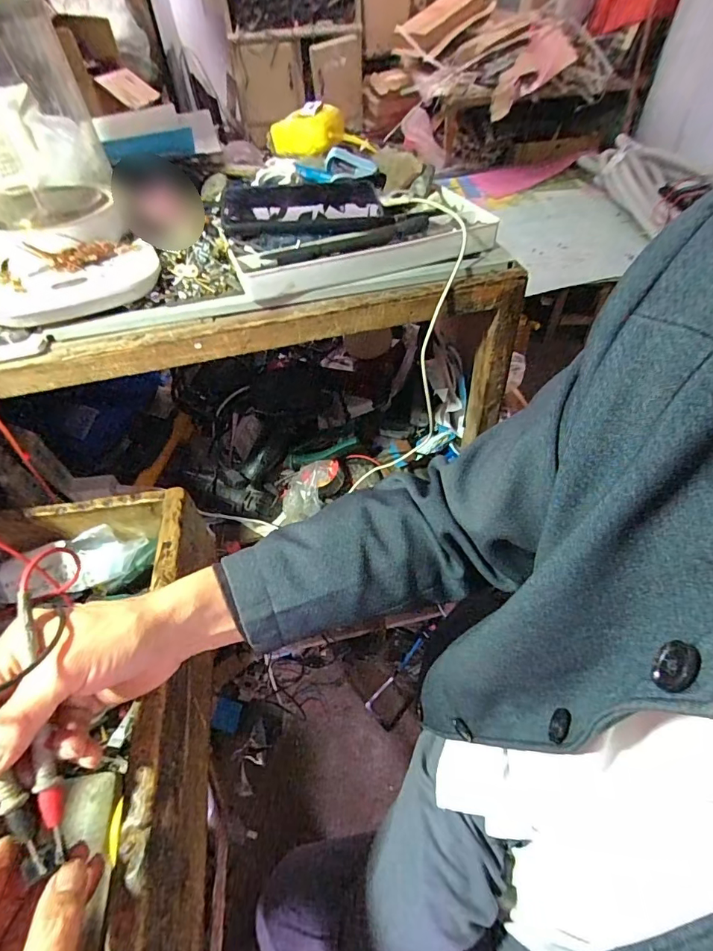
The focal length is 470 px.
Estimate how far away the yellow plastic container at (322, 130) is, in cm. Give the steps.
Endpoints: (272, 154), (374, 145)
True size ≈ 12.8 cm
Size in the image = sqrt((374 - 272)^2 + (154 - 145)^2) = 102 px
Depth = focal length * true size / size in the image = 470 * 12.8 / 102 = 59.0 cm
